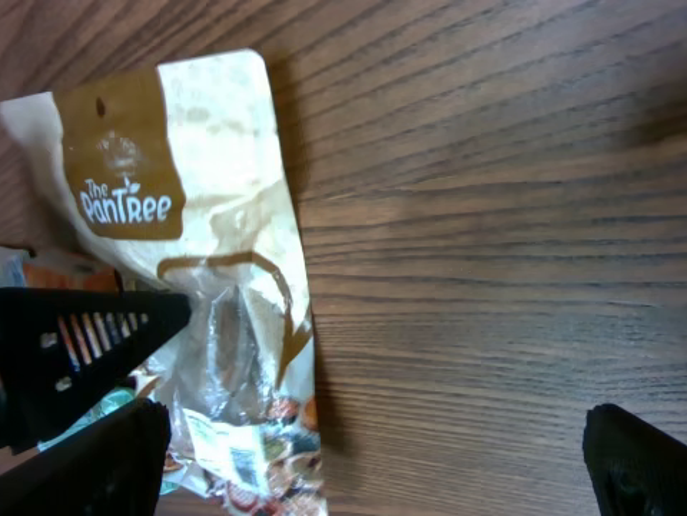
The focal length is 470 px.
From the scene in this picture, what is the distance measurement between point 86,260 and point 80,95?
0.345 ft

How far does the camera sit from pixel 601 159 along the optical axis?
0.438 ft

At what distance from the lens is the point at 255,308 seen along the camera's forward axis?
21.7cm

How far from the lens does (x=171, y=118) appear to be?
191 mm

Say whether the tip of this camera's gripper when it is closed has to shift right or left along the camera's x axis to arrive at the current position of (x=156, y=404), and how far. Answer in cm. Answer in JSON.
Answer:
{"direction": "left", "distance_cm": 4.5}

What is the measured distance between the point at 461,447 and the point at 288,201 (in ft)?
0.433

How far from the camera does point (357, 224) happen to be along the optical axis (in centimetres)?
18.7

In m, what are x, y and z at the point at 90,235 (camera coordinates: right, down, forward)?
(-0.139, -0.012, 0.269)

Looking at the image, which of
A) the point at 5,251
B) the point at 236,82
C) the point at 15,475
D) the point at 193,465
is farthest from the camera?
the point at 5,251

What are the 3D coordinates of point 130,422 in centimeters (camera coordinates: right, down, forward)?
(-3.8, 2.9, 8.6)

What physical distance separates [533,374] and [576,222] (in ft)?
0.205

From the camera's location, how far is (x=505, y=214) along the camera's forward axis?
0.155 m

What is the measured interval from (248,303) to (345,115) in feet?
0.320

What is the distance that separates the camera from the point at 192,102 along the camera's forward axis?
0.613 ft

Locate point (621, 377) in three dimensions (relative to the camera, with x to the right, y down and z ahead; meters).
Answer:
(0.098, 0.042, 0.154)

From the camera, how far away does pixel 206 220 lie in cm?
20.8

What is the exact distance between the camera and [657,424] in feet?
0.505

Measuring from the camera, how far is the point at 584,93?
13.0 centimetres

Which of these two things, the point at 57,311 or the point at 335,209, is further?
the point at 57,311

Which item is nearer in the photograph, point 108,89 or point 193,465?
point 108,89

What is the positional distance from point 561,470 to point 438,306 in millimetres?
85

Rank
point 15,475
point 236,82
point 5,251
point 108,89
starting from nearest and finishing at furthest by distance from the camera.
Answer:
point 15,475, point 236,82, point 108,89, point 5,251

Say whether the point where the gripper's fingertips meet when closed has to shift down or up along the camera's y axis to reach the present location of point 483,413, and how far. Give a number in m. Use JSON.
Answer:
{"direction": "down", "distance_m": 0.031}

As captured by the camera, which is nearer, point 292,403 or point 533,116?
point 533,116

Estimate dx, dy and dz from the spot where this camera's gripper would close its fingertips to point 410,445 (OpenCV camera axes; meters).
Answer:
(0.023, 0.054, 0.123)

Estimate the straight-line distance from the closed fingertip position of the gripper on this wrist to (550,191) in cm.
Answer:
9.5

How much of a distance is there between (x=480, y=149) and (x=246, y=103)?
0.091m
